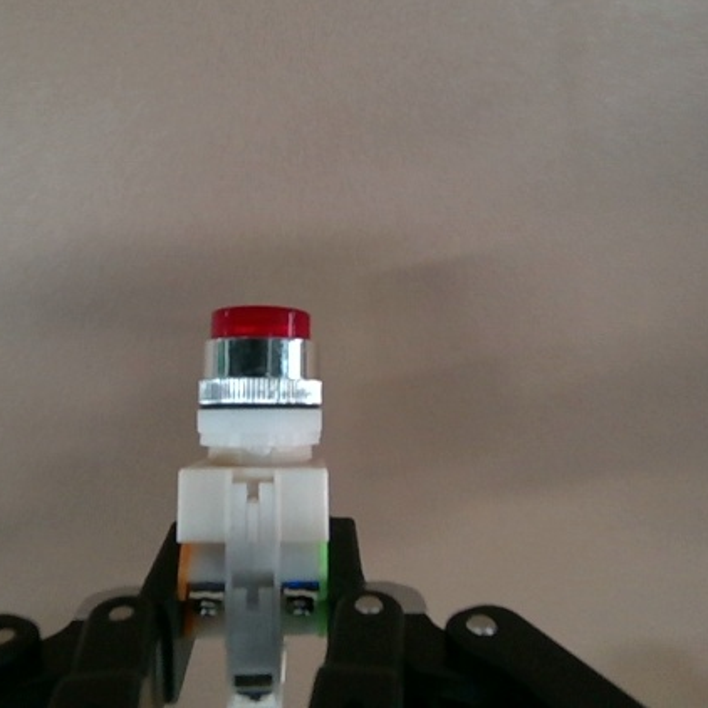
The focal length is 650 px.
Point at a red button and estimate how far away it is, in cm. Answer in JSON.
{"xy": [240, 321], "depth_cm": 14.0}
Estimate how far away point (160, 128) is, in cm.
20.4
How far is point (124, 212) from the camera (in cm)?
21.2
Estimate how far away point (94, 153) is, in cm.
20.9
